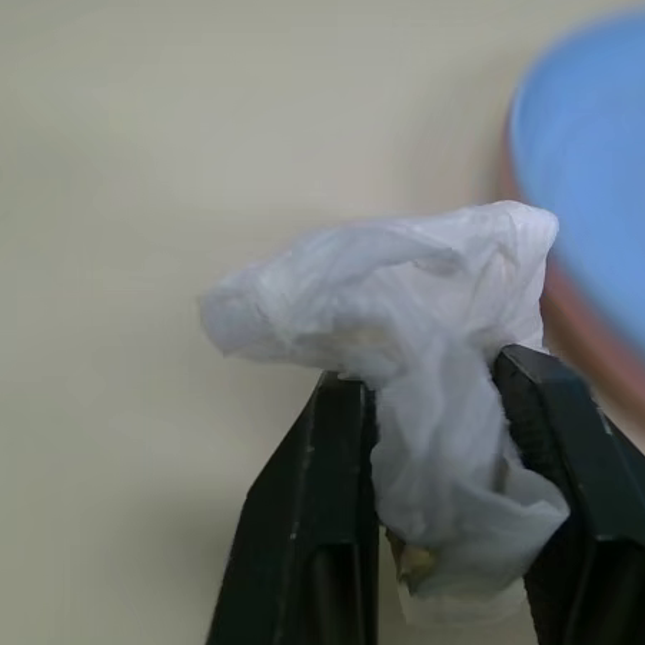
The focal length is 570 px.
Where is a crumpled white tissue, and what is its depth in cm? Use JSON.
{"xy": [412, 325], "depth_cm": 7.8}
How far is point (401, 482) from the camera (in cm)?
6.7
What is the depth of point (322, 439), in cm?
6.6
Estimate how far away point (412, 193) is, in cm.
17.8
